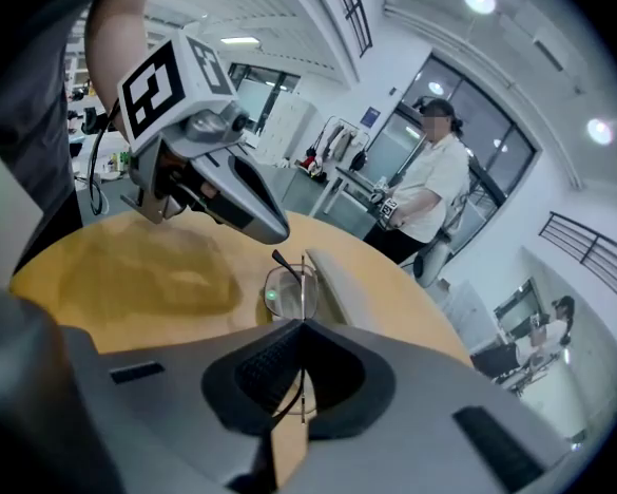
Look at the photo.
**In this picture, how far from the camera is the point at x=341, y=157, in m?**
3.15 m

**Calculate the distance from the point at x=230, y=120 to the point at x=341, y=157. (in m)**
3.62 m

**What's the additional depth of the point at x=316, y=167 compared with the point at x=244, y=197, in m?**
3.15 m

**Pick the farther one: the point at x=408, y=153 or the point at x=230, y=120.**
the point at x=408, y=153

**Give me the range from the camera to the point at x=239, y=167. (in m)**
0.14 m

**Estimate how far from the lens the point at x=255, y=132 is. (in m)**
4.28 m

